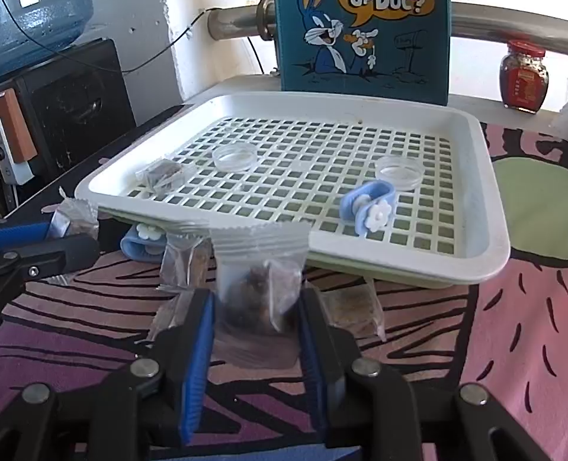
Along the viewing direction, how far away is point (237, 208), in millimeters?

Roughly 266 millimeters from the viewpoint.

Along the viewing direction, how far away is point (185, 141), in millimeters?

Roughly 377 millimeters from the viewpoint.

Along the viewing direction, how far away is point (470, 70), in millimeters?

Roughly 1320 millimeters from the viewpoint.

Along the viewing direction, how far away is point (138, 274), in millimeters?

Roughly 232 millimeters from the viewpoint.

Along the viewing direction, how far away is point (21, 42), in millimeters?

Roughly 347 millimeters from the viewpoint.

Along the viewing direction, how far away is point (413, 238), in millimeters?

Roughly 223 millimeters from the viewpoint.

